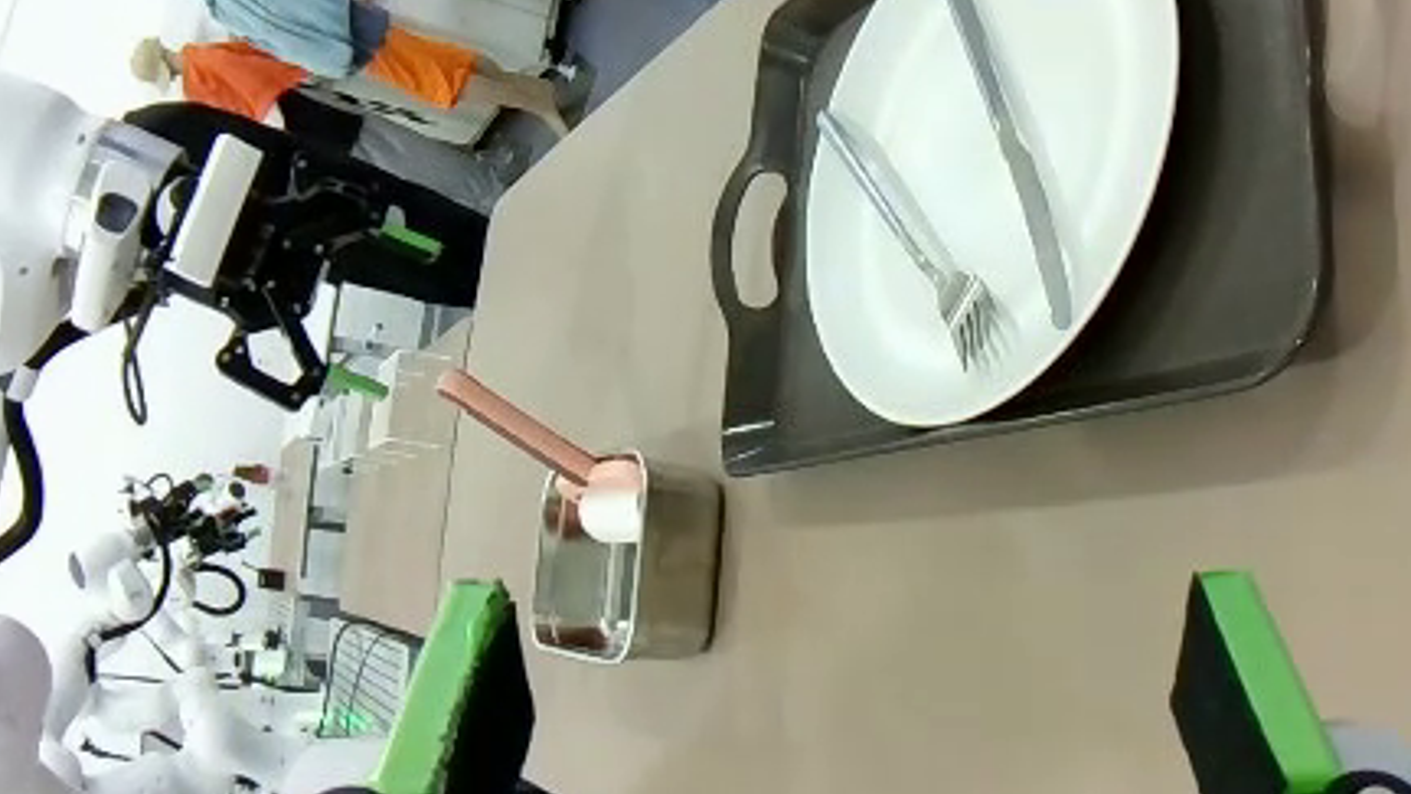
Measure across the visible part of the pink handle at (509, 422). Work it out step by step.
Physical size ~ 10.8 cm
Endpoints: (441, 377), (588, 474)
Size in the image = sqrt((588 - 441)**2 + (474 - 377)**2) = 176 px
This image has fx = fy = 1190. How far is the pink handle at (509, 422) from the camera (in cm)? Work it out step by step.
Distance = focal length * physical size / size in the image = 1190 * 10.8 / 176 = 73.0 cm
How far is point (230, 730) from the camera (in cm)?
175.7
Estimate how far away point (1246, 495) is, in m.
0.383
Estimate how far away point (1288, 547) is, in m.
0.363
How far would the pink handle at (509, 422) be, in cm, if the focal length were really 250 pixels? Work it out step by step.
Distance = focal length * physical size / size in the image = 250 * 10.8 / 176 = 15.3 cm
